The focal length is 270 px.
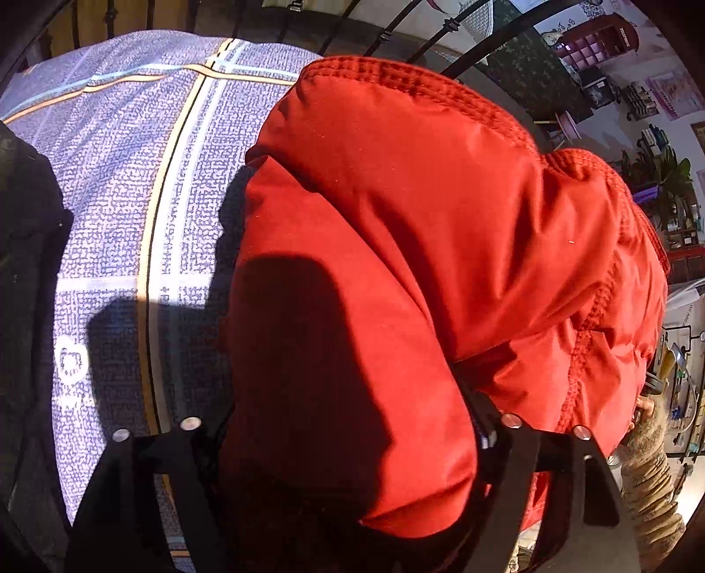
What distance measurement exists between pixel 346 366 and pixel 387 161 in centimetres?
6.9

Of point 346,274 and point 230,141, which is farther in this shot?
point 230,141

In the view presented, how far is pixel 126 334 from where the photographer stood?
4.43 inches

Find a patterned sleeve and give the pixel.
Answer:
[652,485]

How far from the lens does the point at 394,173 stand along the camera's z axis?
0.285ft

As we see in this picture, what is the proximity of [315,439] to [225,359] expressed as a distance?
0.317 feet

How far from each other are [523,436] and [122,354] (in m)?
0.19

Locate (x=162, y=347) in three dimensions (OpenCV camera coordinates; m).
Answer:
(-0.105, 0.028, 0.123)

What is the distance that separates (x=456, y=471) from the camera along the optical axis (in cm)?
6.2

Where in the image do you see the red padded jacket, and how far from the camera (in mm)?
[396, 247], 93 mm

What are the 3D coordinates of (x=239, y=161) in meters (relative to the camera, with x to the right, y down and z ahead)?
(-0.069, -0.083, 0.142)

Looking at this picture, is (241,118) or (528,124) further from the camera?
(528,124)

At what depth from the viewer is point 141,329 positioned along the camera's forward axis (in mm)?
117

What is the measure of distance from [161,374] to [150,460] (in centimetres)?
8.4

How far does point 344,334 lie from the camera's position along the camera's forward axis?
7.5 cm

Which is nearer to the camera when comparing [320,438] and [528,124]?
[320,438]

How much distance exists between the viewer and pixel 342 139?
0.09 metres

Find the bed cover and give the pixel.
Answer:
(132,198)

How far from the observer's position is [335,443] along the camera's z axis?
0.217 ft

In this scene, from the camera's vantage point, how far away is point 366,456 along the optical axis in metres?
0.06
